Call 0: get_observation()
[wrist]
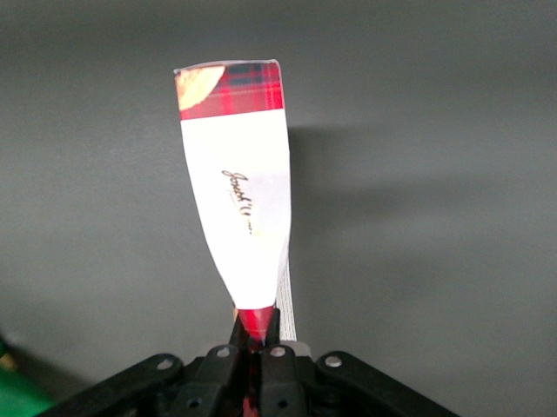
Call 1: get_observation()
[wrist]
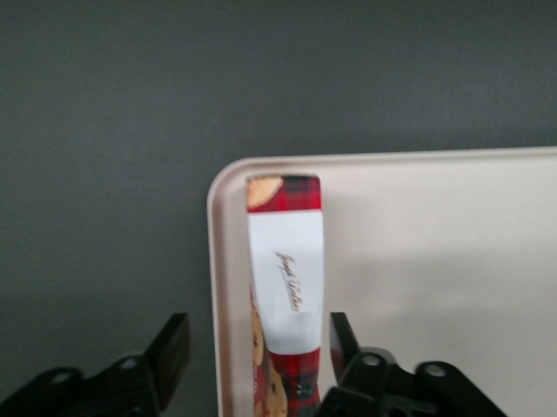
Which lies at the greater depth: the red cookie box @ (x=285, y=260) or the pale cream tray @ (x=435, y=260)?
The pale cream tray.
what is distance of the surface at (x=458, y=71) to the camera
9.3 inches.
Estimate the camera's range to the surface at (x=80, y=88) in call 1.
9.1 inches.
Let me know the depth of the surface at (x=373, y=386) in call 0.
3.8 inches.
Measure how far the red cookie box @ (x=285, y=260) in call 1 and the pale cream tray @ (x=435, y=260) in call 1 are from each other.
5.5 inches.
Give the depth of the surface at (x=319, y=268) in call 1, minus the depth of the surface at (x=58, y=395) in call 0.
-5.1 inches.
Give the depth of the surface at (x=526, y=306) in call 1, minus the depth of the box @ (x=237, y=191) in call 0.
5.3 inches.
